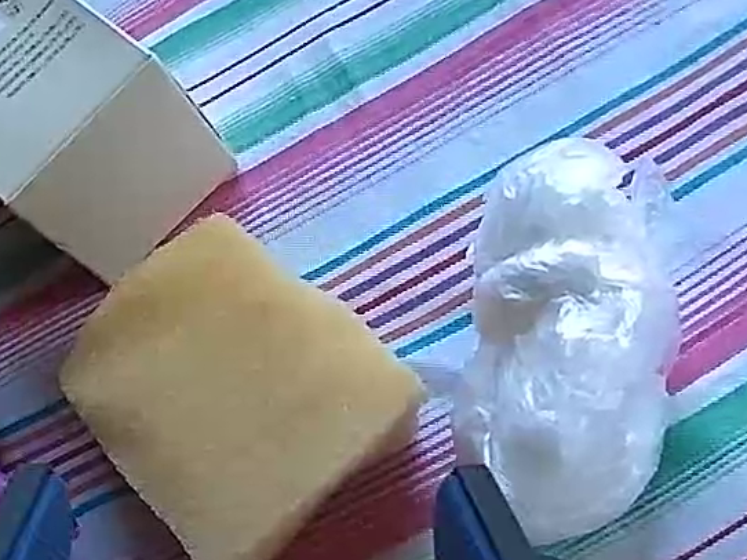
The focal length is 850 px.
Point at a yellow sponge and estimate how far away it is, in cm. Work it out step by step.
Pixel: (218, 377)
Edge pixels: (129, 481), (326, 294)
Size in the image = √((326 - 129)² + (481 - 294)²) = 272 px
Real size ≈ 5.4 cm
Distance = focal length × real size / size in the image = 850 × 5.4 / 272 = 16.9 cm
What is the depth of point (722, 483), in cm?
14.6
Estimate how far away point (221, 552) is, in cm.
15.1
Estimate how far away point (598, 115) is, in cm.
19.6
